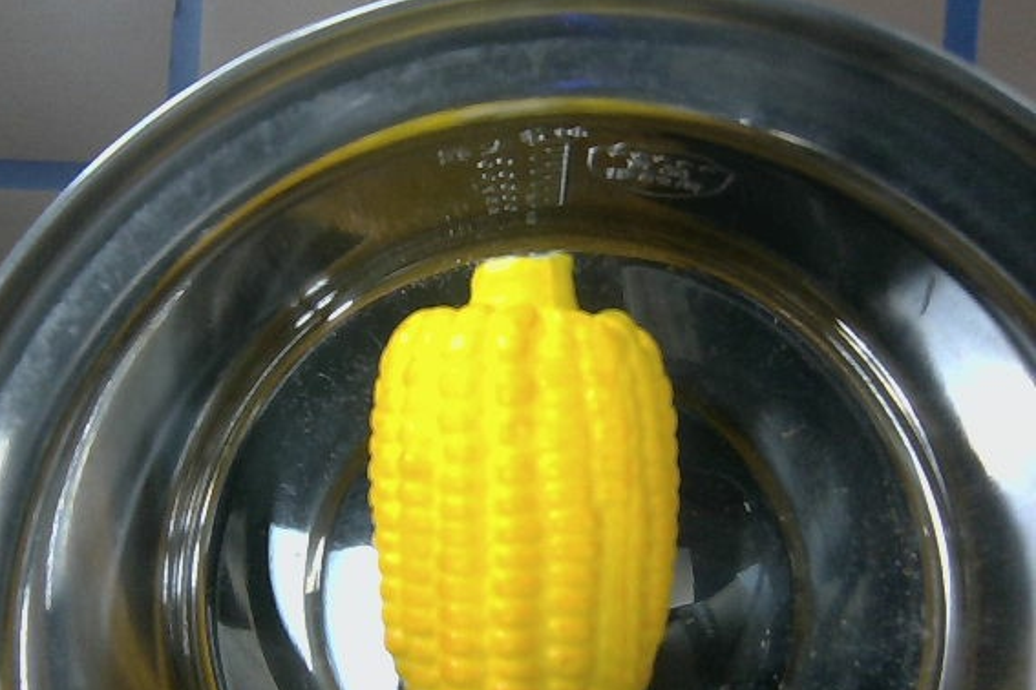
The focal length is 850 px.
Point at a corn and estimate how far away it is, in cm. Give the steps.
Position in the image: (527, 464)
Edges: (380, 555), (673, 555)
Apparent span = 673 - 380 = 293 px
Actual span ≈ 4.9 cm
Depth = focal length * actual span / apparent span = 850 * 4.9 / 293 = 14.2 cm
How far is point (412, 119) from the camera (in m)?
0.160
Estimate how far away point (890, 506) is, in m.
0.205
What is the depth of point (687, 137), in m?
0.164
